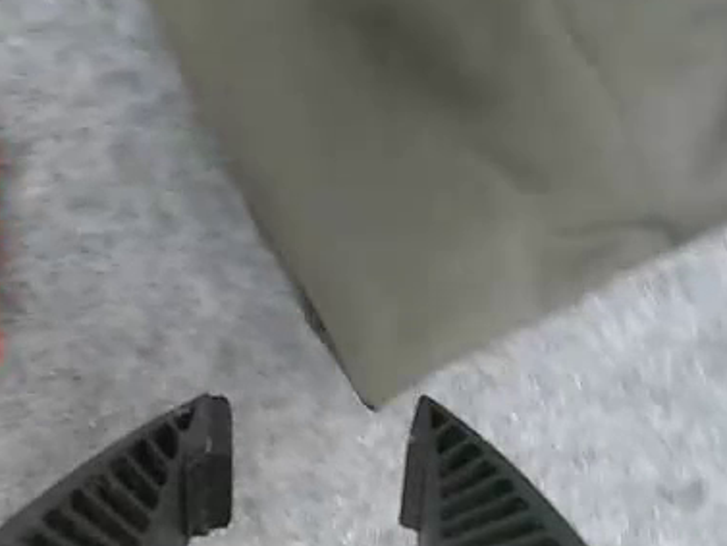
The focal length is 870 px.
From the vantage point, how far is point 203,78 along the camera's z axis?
22.4 centimetres

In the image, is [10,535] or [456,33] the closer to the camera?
[10,535]

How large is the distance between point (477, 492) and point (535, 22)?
16.9 centimetres

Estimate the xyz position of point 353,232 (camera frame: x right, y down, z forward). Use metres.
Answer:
(-0.003, -0.011, 0.238)

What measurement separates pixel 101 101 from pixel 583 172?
140mm

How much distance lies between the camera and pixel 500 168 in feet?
0.846

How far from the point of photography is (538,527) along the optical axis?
0.336 ft

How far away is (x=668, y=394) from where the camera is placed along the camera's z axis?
0.298 m

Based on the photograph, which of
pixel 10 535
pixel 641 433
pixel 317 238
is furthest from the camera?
pixel 641 433

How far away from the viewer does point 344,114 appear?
0.784 feet

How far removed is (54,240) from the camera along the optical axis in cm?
24.3

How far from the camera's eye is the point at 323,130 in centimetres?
23.5

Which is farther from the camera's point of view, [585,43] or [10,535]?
[585,43]

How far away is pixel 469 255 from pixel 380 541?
0.096 m

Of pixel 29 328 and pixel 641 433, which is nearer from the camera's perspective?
pixel 29 328

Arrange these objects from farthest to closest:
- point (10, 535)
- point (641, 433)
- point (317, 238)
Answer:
1. point (641, 433)
2. point (317, 238)
3. point (10, 535)

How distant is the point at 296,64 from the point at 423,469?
0.141 meters

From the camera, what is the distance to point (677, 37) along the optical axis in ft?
0.848

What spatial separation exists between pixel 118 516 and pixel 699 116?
21.2 cm

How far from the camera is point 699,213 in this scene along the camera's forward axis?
265mm

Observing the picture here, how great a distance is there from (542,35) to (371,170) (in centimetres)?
6.0

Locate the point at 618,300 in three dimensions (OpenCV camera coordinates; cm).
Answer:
(8.2, 0.9, 29.0)

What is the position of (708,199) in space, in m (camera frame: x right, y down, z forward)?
(0.100, -0.021, 0.263)
